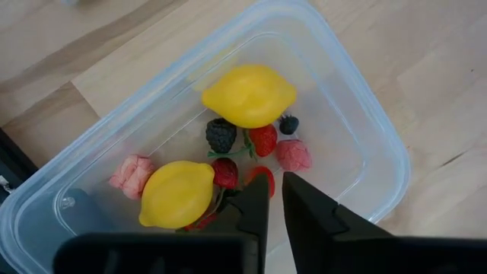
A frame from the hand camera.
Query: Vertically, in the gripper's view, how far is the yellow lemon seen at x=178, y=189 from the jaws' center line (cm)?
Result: Jog 3.0 centimetres down.
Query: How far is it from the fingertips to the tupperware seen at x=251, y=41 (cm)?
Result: 12.5 centimetres, roughly.
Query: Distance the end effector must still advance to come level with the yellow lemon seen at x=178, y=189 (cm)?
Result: The yellow lemon seen at x=178, y=189: 4.2 centimetres.
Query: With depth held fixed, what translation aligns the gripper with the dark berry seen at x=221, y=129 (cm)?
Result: Jog 2.8 centimetres to the left and 0.2 centimetres up.
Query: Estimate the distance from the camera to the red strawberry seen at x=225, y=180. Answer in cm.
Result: I'd say 18.0 centimetres.
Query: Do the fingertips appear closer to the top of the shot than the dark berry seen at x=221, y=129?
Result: No.
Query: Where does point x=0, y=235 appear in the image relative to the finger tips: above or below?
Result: Point x=0, y=235 appears below the finger tips in the image.
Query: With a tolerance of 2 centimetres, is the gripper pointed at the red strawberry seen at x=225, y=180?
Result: no
